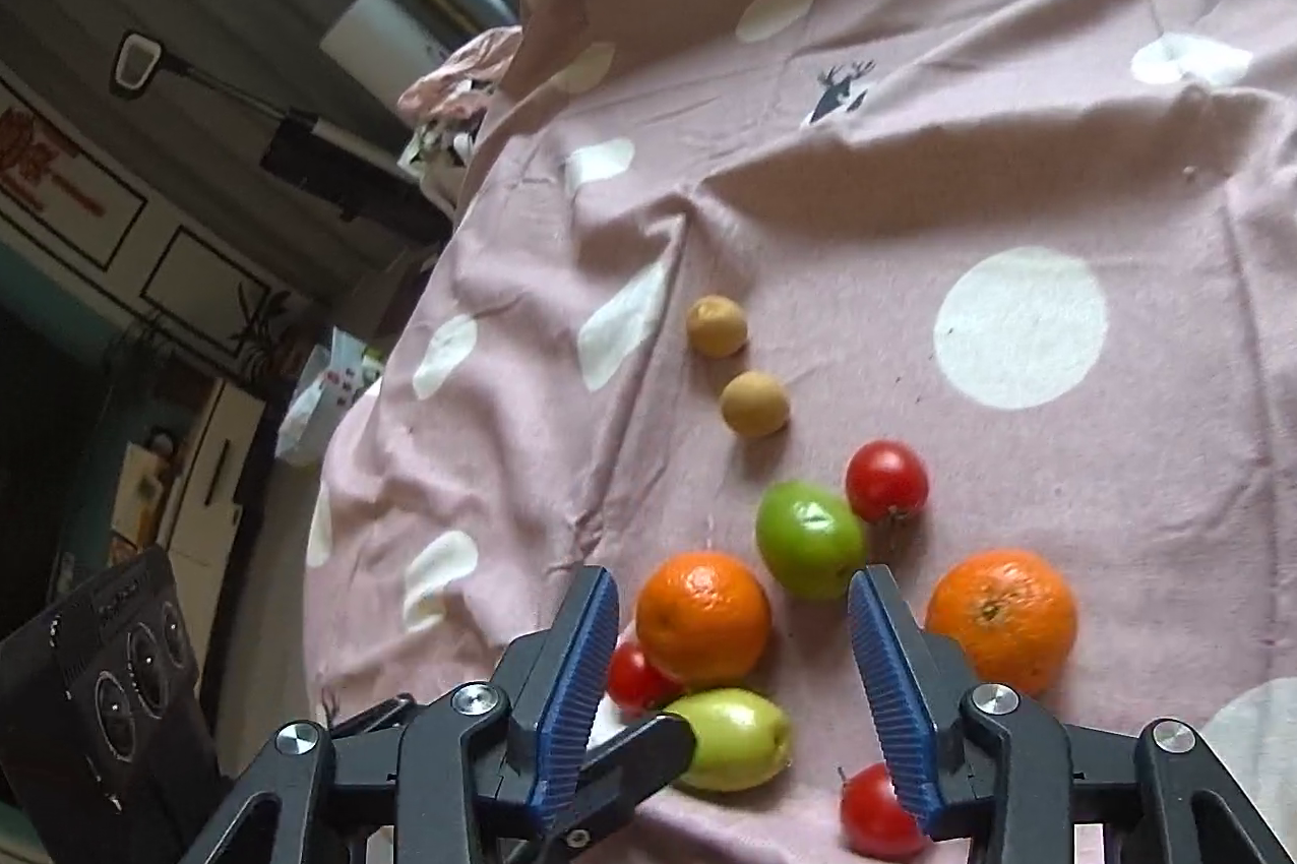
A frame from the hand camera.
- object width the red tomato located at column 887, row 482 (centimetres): 3
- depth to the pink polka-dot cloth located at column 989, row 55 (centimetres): 26
